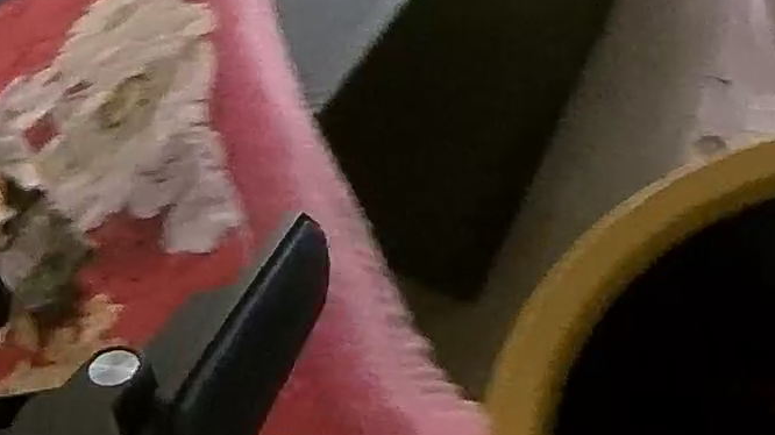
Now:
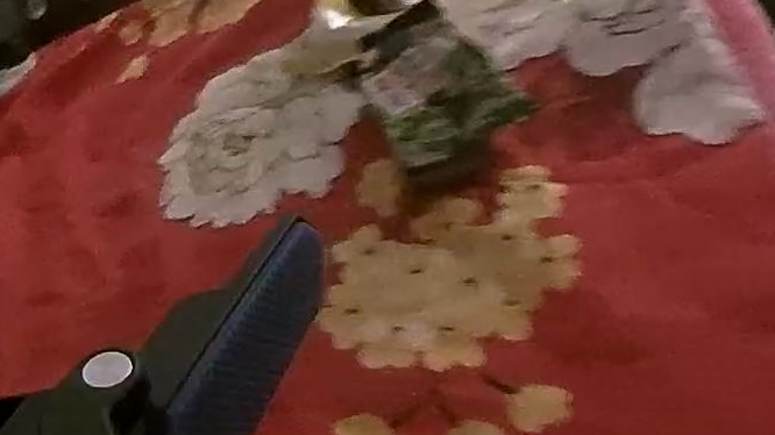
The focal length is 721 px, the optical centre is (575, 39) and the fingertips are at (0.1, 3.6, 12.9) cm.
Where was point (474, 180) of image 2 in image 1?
[69, 312]
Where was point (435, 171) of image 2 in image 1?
[47, 311]
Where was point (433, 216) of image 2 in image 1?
[52, 344]
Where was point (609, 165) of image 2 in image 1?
[146, 283]
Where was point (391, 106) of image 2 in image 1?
[18, 271]
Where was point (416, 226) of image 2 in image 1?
[46, 352]
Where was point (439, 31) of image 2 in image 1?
[40, 210]
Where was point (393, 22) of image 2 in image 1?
[19, 210]
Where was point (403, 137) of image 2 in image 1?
[27, 292]
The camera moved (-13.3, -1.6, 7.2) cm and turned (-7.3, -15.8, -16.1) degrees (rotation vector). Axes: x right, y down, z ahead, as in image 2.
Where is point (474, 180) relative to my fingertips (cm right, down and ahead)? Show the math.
Match in image 1: (69, 312)
Lens distortion: too large to triangulate
Depth by eye: about 23.5 cm
Right of the camera = (x - centre x) * depth / focal length = (474 - 575) * 23.5 / 721 = -3.3 cm
Down from the camera = (y - centre y) * depth / focal length = (180 - 39) * 23.5 / 721 = 4.6 cm
Offset = (right, down, depth) - fingertips = (-3.3, 4.6, 23.5) - (0.1, 3.6, 12.9) = (-3.4, 1.0, 10.6) cm
Is that point where the fingertips would close? no
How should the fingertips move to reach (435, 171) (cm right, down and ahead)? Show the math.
Match in image 1: (47, 311)
Lens distortion: too large to triangulate
Depth by eye: about 23.3 cm
Right of the camera: about -4.6 cm
Down from the camera: about 4.4 cm
Offset = (right, down, depth) - fingertips = (-4.6, 4.4, 23.3) - (0.1, 3.6, 12.9) = (-4.7, 0.8, 10.4) cm
Is that point where the fingertips would close? no
